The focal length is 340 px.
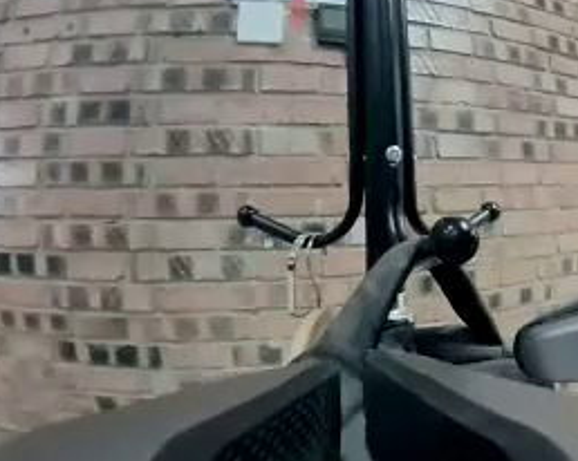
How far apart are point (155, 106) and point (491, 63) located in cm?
73.5

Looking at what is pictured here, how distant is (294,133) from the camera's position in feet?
2.064

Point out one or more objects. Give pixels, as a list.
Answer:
- grey backpack strap [388,300]

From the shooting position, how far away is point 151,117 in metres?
0.608

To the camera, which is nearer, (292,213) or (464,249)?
(464,249)

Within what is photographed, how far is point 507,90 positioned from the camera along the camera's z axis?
64.2 cm

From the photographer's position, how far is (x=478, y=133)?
648 mm

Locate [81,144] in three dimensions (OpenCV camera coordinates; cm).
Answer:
(-40.2, -15.7, 60.3)

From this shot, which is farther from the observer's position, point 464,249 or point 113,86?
point 113,86

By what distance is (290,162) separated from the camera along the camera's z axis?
634mm

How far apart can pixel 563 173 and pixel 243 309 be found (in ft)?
2.722

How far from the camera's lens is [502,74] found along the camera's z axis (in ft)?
2.092

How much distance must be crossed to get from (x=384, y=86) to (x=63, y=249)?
2.158ft

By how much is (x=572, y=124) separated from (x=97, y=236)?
113.4 cm

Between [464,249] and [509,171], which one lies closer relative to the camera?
[464,249]

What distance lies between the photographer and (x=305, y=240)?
0.953ft

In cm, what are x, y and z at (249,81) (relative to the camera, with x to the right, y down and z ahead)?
(-8.1, -28.3, 61.3)

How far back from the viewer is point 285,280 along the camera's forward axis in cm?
65.7
